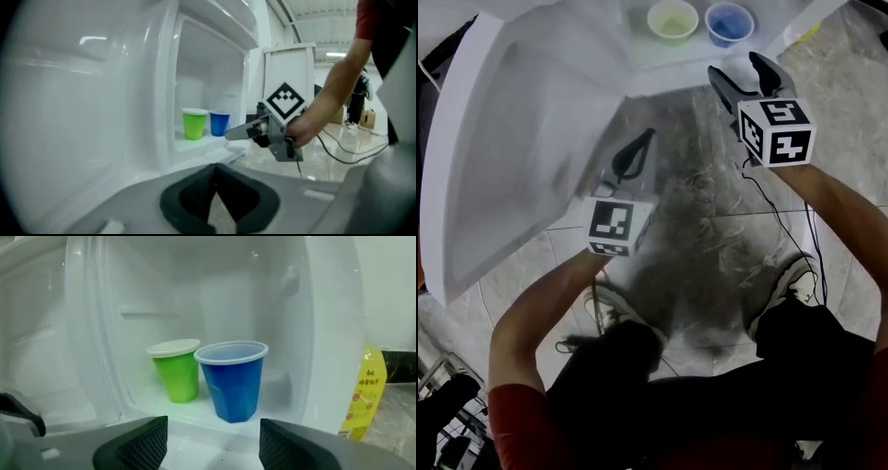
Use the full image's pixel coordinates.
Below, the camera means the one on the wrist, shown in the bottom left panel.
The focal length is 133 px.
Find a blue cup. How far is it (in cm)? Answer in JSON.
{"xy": [234, 381], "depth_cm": 11.7}
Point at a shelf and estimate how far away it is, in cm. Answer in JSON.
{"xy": [187, 411], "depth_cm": 16.1}
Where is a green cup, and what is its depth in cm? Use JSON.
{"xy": [178, 370], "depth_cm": 16.0}
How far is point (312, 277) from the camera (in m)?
0.070
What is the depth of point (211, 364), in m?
0.119
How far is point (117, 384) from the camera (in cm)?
17.4
